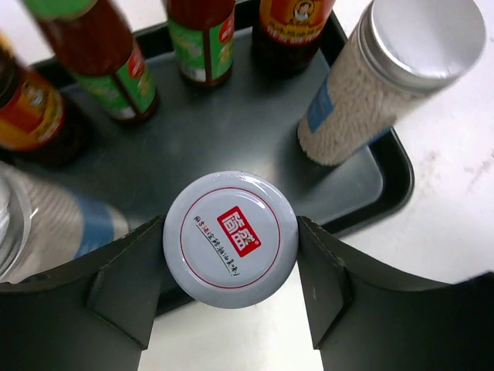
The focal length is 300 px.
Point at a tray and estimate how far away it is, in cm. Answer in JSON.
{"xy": [237, 125], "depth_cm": 28.5}
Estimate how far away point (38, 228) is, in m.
0.130
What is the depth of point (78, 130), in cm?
25.2
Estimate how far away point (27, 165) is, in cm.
26.7
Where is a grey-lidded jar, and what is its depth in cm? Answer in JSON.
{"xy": [409, 48], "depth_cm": 13.9}
